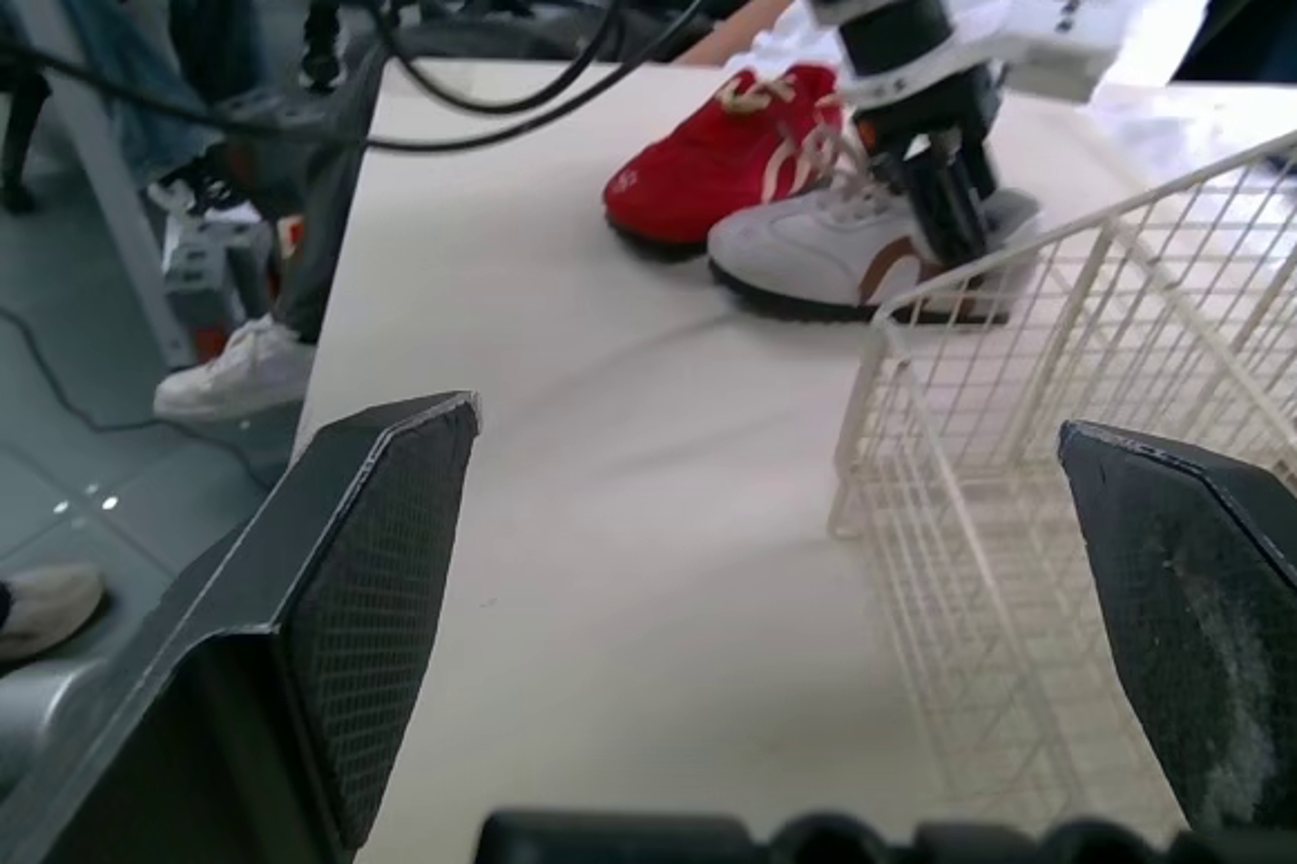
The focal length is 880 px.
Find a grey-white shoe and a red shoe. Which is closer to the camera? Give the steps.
Grey-white shoe: pixel (56, 597), depth ≈ 101.4 cm
Red shoe: pixel (746, 150), depth ≈ 46.3 cm
Compare the depths: 46.3 < 101.4
Closer: red shoe
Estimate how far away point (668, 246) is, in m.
0.46
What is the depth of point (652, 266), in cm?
44.4
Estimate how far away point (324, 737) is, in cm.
6.4
